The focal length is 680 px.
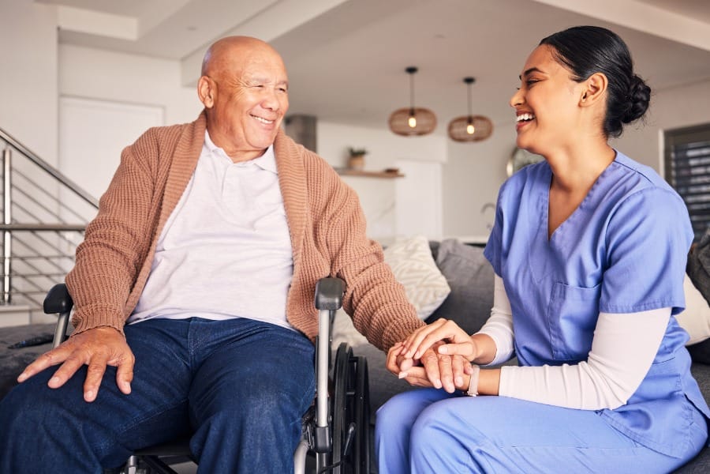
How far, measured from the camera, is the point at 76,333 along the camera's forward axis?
1.40m

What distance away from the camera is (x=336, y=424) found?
1.42 meters

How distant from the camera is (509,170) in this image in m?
10.1

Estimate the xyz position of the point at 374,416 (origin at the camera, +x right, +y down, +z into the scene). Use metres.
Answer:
(0.06, 0.55, 2.08)

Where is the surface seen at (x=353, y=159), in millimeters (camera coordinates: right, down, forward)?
(-29, -1132, 10023)

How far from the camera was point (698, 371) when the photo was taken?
6.03ft

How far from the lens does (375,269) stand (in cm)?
166

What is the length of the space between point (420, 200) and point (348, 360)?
32.4 feet

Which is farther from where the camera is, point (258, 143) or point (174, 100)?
point (174, 100)

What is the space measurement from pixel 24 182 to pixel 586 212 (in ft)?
17.7

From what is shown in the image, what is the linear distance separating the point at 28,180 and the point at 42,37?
4.40ft

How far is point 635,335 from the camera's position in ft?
3.67

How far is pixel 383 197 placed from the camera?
10.5 m

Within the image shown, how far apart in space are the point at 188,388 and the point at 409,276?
1.26m

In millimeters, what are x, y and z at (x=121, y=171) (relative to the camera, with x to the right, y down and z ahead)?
(-572, -162, 1673)

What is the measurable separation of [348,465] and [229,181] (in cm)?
73

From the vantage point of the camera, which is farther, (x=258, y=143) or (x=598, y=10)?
(x=598, y=10)

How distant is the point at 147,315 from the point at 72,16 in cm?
531

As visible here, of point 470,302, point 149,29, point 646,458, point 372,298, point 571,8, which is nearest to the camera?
point 646,458

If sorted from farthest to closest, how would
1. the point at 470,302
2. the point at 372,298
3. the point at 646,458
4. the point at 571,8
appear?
the point at 571,8, the point at 470,302, the point at 372,298, the point at 646,458

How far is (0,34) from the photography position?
18.5 feet

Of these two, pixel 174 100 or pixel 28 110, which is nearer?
pixel 28 110

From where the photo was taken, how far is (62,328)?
1.51 metres
